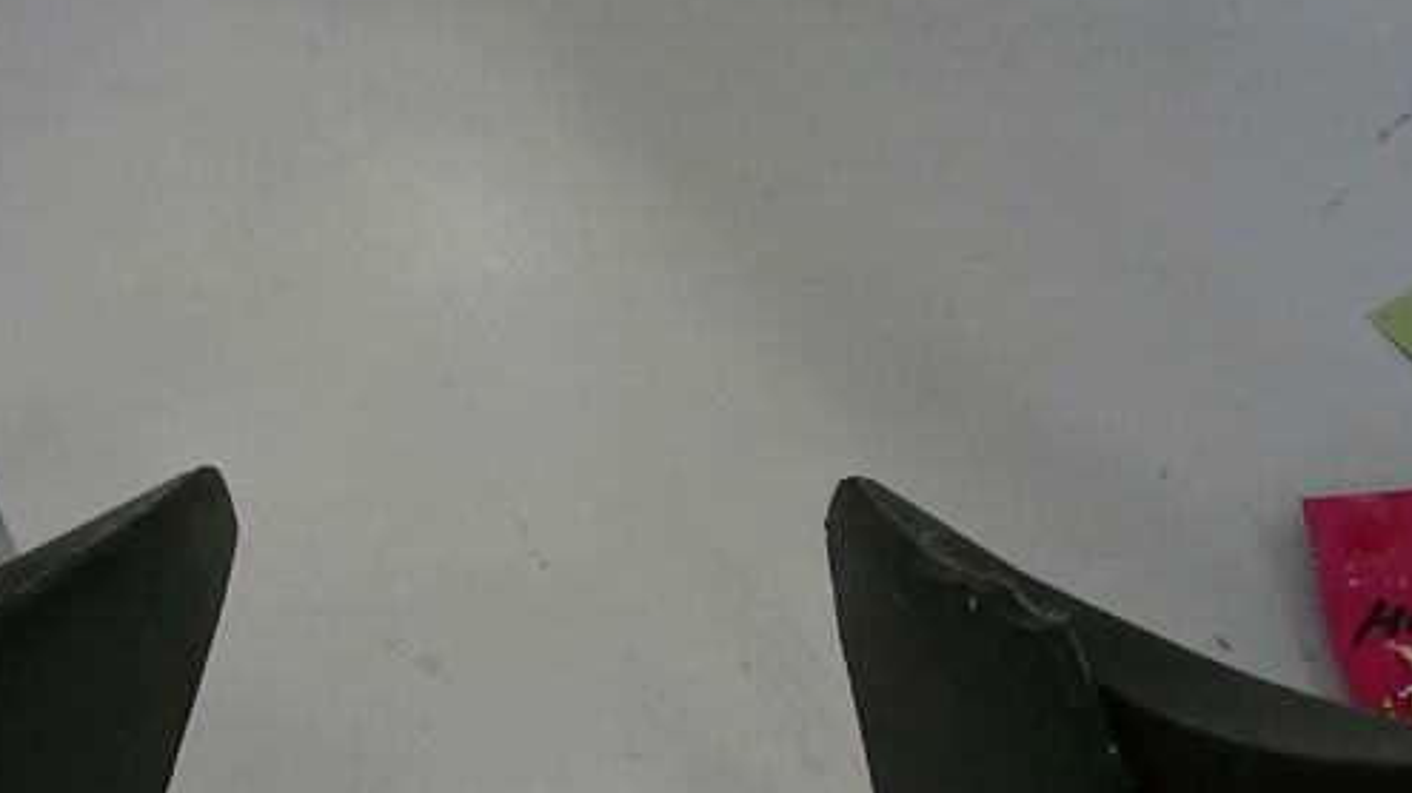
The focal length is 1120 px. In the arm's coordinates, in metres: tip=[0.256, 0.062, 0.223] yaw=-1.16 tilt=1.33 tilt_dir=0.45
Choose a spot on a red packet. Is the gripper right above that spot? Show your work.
Red packet: pixel (1402, 557)
Where the gripper would land: (670, 730)
Offset right in the image ≈ 0.199 m
Offset up in the image ≈ 0.037 m
Image right, in the arm's axes = (cos(yaw), sin(yaw)) = (cos(-1.16), sin(-1.16)) = (0.399, -0.917)
Image up, in the arm's axes = (-sin(yaw), cos(yaw)) = (0.917, 0.399)
Move = offset right × image right + offset up × image up = 0.199 × (0.399, -0.917) + 0.037 × (0.917, 0.399) = (0.113, -0.168) m
New position = tip + move = (0.256, 0.062) + (0.113, -0.168) = (0.369, -0.106) m
Distance to move = √(0.113² + (-0.168)²) = 0.202 m
Lined up (within 0.02 m)? 0.202 ≥ 0.02, so no
